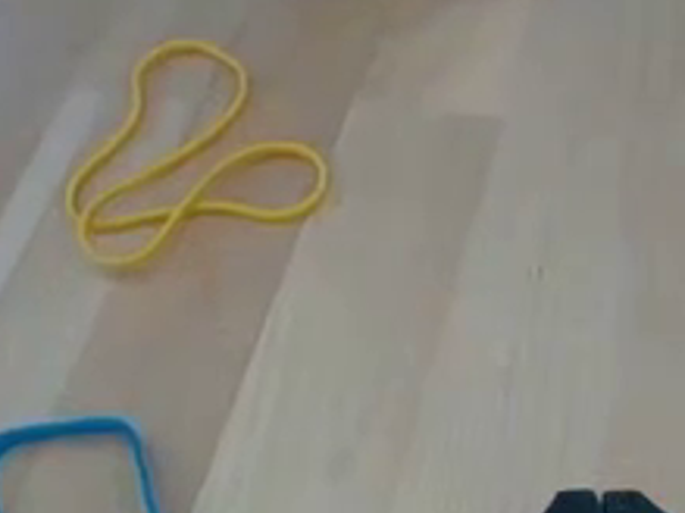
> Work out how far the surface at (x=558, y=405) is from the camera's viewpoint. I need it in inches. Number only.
9.4
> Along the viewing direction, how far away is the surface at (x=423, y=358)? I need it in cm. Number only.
25.6
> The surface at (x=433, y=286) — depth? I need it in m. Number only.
0.269
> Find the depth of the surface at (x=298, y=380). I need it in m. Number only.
0.260
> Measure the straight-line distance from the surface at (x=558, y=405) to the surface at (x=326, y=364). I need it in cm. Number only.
6.1
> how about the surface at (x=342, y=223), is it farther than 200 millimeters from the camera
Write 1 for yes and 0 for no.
1
